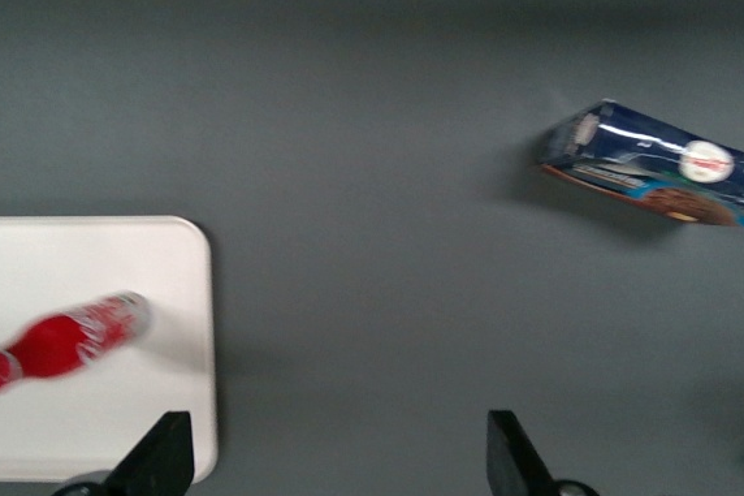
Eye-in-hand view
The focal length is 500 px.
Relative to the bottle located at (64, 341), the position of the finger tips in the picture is lower.
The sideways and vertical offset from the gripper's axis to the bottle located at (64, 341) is 22.3 centimeters left and 4.7 centimeters down.
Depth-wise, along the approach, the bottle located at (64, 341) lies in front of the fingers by 22.0 centimeters.
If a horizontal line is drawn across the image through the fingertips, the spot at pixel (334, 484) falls below it.
